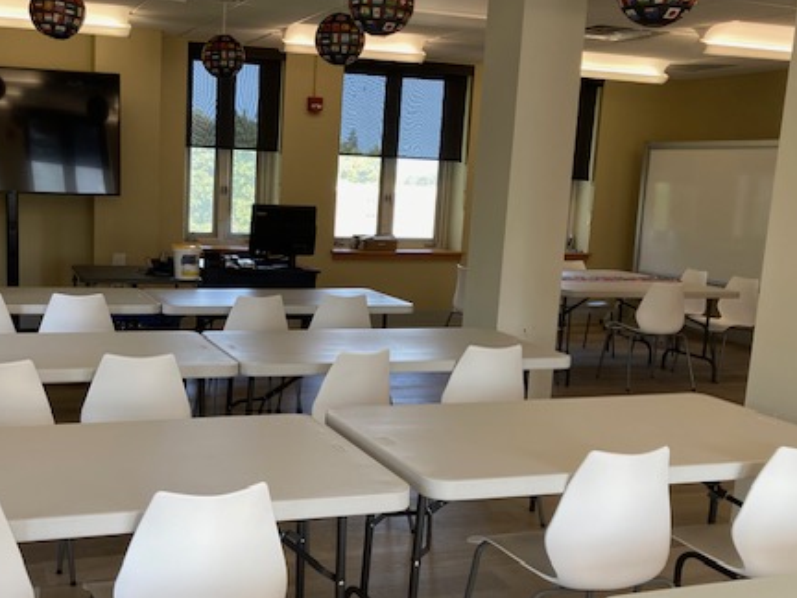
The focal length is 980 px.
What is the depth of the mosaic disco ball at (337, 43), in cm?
530.1
